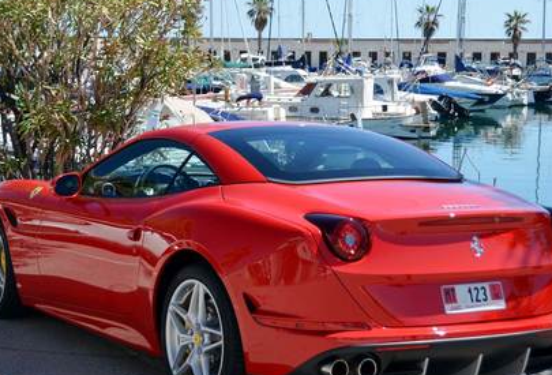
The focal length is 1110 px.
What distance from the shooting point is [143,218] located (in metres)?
6.06

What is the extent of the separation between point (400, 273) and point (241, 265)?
750mm

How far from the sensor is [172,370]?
225 inches

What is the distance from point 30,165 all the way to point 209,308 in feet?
15.9

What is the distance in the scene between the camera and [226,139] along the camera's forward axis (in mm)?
6193

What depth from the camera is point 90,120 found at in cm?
965

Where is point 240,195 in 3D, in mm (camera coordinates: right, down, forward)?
(-180, 42, 5613)

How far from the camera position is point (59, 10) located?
9.21 metres

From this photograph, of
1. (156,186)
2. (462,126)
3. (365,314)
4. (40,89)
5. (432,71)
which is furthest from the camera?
(432,71)

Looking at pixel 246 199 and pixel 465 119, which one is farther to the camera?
pixel 465 119

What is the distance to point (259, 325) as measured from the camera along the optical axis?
16.8ft

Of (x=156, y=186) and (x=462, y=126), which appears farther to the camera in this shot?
(x=462, y=126)

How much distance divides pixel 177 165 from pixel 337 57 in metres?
41.9

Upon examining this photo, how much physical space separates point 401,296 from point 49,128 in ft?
16.9

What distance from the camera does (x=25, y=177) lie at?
10004 millimetres

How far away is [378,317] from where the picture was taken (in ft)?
16.2

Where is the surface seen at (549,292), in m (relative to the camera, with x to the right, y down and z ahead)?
(1.32, 0.51, 5.42)

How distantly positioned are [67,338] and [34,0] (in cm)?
305

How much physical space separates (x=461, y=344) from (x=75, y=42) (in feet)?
17.7

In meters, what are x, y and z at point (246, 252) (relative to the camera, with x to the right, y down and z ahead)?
(-0.14, 0.31, 5.22)

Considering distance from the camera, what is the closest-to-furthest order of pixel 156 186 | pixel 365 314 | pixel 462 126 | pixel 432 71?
pixel 365 314 → pixel 156 186 → pixel 462 126 → pixel 432 71

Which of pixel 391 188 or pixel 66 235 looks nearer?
pixel 391 188

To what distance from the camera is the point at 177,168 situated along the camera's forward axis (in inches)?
245
